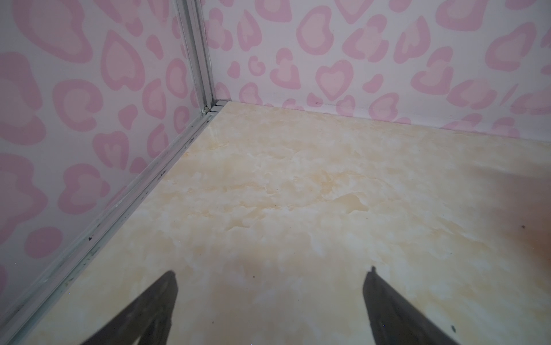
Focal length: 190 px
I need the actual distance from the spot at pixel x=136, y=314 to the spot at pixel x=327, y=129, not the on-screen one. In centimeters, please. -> 36.4 cm.
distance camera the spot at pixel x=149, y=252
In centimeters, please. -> 20.5 cm.
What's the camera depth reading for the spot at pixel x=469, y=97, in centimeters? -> 36.4 cm.
